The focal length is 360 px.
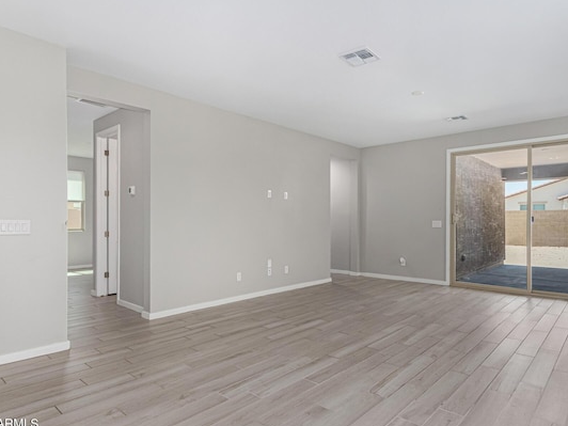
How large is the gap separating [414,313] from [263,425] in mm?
2934

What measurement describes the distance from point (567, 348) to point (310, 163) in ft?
14.7

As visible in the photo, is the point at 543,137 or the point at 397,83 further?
the point at 543,137

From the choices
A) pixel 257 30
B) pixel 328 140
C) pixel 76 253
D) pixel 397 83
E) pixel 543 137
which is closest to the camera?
pixel 257 30

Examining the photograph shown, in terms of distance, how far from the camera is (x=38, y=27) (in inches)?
118

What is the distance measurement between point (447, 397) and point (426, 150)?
5125mm

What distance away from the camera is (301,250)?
624cm

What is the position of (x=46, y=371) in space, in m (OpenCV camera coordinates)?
(-1.83, 1.22, 2.85)

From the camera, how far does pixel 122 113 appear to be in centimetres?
505

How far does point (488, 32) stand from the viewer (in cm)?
281

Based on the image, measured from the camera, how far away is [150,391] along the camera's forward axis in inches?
97.2

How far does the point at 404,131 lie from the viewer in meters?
6.12

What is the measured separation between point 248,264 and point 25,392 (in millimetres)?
3109

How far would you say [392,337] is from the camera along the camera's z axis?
3465 millimetres

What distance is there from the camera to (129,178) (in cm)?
497

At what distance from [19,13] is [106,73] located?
1070 mm

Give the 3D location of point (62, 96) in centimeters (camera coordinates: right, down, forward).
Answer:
(-199, -105, 335)

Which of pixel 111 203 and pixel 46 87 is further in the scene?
pixel 111 203

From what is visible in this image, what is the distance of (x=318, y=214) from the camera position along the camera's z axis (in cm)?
659

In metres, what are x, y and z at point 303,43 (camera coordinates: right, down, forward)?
(0.18, -1.47, 3.08)

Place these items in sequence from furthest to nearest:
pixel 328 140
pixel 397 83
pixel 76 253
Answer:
pixel 76 253
pixel 328 140
pixel 397 83

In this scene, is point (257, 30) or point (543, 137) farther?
point (543, 137)

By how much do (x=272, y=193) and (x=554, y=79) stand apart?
3.88 meters
